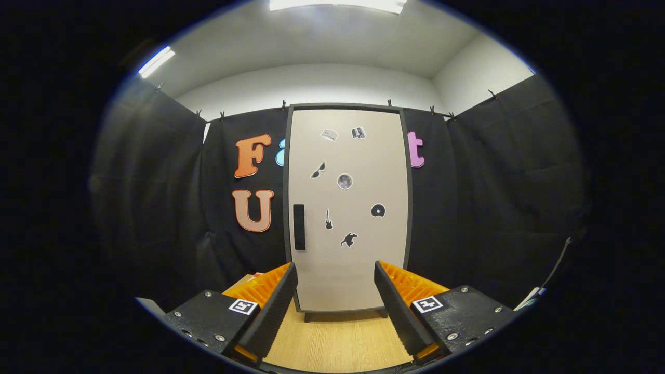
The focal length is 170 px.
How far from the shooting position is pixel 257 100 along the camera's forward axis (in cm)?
97.8

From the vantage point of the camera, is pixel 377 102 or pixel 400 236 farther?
pixel 377 102

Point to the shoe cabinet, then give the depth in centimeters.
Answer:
(347, 208), 44.0 centimeters

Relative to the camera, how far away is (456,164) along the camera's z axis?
37.20 inches

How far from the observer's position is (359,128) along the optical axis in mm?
444

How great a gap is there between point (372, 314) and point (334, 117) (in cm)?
83.1

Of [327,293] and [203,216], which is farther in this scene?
[203,216]

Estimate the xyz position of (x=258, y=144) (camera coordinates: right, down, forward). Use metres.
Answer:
(-0.470, -0.345, 0.918)

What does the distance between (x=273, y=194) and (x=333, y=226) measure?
0.59 meters

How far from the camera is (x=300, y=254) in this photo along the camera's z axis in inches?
16.88

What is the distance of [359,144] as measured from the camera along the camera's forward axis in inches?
17.45

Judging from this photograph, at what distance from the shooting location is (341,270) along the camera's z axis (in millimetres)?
437

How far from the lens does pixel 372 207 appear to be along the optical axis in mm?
443

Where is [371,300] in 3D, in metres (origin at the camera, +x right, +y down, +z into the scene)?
(0.112, 0.399, 0.444)

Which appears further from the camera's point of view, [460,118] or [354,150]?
[460,118]

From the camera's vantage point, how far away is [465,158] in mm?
867

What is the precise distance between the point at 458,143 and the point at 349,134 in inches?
37.39

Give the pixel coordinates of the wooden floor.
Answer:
(332,337)

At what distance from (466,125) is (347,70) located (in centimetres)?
107.5
